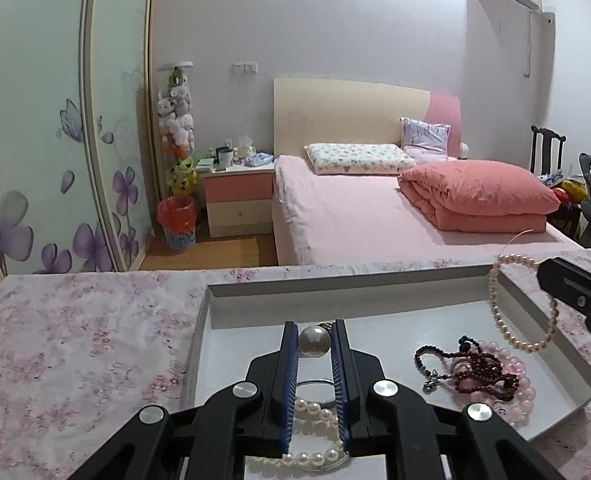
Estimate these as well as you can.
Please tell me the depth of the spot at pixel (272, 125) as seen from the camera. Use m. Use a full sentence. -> The spot at pixel (272, 125) appears at a camera distance of 2.07 m.
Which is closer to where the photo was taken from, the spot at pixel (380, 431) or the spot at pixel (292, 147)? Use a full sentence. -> In the depth comparison of the spot at pixel (380, 431) and the spot at pixel (292, 147), the closer one is the spot at pixel (380, 431).
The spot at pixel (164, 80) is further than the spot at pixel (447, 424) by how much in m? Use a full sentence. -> The distance from the camera to the spot at pixel (164, 80) exceeds that to the spot at pixel (447, 424) by 1.66 m.
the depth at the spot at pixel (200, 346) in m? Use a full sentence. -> Relative to the camera, the spot at pixel (200, 346) sits at a depth of 0.23 m.
